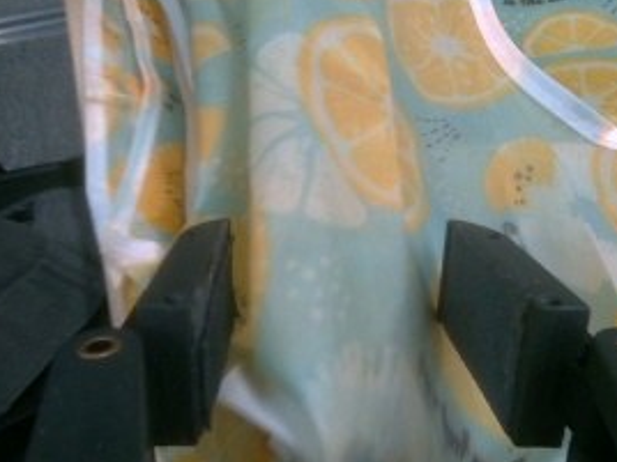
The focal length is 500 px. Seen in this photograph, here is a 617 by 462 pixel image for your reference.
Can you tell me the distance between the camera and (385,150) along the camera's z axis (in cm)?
10.0

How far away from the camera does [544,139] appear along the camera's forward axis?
134 millimetres

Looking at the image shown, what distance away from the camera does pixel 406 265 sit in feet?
0.306

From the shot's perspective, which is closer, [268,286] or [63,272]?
[268,286]

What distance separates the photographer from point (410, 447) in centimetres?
8.8

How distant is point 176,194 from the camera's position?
0.165 m

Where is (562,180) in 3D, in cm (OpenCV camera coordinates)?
(7.0, -1.4, 14.0)

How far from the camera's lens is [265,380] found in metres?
0.082

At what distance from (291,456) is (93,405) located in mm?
37

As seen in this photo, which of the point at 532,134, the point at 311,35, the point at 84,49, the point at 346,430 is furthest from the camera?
the point at 84,49

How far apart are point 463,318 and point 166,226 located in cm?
10.3

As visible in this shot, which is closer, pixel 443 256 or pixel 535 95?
pixel 443 256

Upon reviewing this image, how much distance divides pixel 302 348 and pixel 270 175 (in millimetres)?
31

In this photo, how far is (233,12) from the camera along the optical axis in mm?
137

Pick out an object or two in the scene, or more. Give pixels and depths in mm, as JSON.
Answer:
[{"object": "bag", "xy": [346, 178], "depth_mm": 95}]

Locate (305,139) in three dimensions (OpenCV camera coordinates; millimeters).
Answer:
(-1, -18, 95)

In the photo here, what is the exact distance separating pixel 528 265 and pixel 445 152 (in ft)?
0.194

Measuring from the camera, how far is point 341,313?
0.086 m
